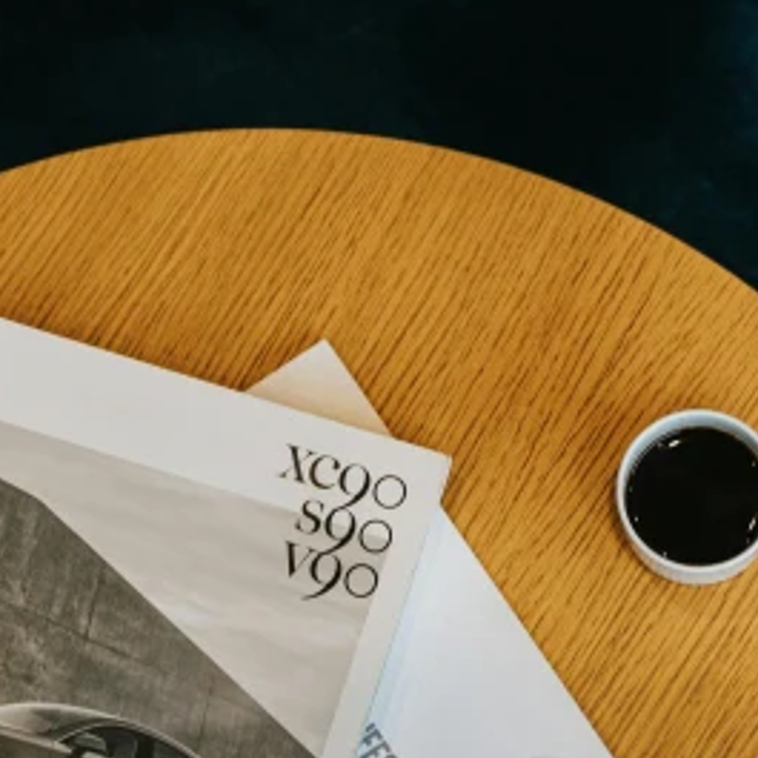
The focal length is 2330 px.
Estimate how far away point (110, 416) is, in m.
0.903
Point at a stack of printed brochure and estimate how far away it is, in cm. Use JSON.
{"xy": [112, 753], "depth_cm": 89.6}
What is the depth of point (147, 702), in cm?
89.5
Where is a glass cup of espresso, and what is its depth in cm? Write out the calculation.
Location: (699, 496)
Edge pixels: (687, 584), (707, 410)
Size in the image = √((707 − 687)² + (584 − 410)²) = 175 px
Actual size ≈ 6.8 cm
Depth = focal length × actual size ÷ size in the image = 2330 × 6.8 ÷ 175 = 90.5 cm
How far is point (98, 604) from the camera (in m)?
0.896
